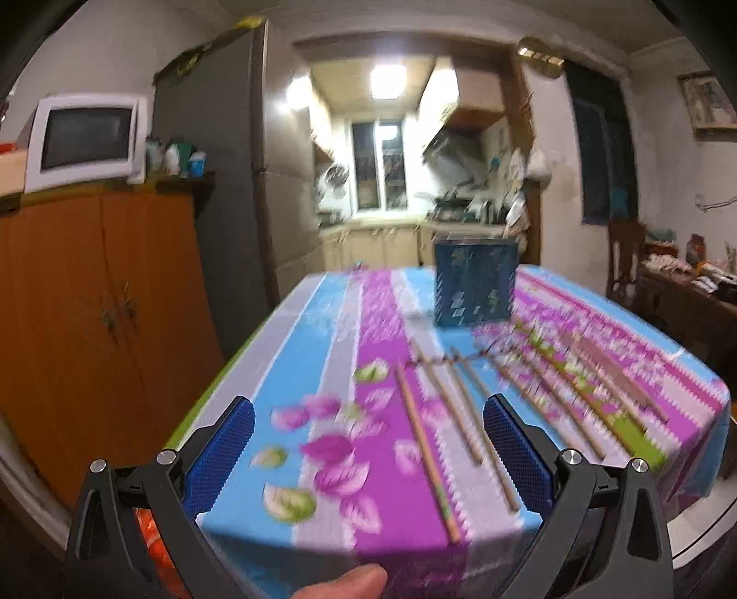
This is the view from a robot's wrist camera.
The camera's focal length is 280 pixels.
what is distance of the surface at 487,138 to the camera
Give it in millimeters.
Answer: approximately 1932 mm
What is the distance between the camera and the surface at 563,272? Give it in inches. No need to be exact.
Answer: approximately 60 in
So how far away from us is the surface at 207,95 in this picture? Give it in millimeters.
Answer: approximately 737 mm
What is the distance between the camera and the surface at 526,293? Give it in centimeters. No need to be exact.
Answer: approximately 59 cm
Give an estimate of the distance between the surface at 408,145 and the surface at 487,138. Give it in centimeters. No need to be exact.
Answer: approximately 162 cm
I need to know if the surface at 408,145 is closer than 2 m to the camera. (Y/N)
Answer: N
